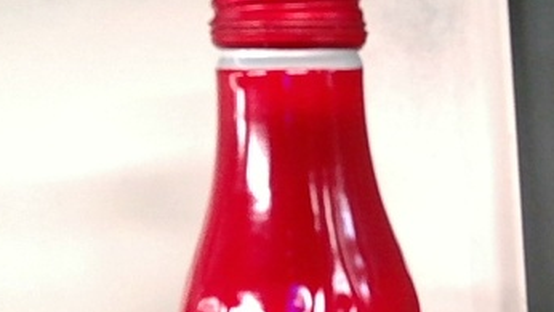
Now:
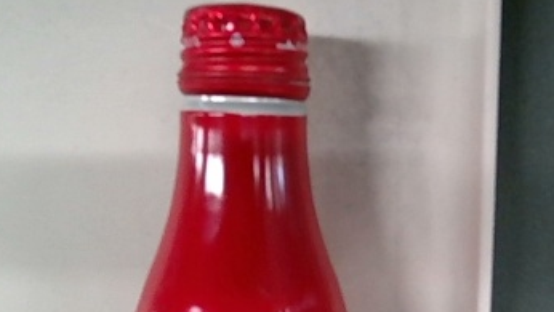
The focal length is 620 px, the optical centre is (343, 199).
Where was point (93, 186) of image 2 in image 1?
hidden
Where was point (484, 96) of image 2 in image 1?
[494, 0]
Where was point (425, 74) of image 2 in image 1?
out of view
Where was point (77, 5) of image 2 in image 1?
out of view
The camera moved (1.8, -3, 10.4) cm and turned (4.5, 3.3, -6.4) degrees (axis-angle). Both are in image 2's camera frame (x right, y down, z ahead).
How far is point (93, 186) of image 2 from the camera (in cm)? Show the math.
In image 1: hidden, so can't triangulate
Estimated depth ≈ 18.8 cm
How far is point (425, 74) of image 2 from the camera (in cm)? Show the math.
In image 1: out of view, so can't triangulate
Estimated depth ≈ 16.9 cm
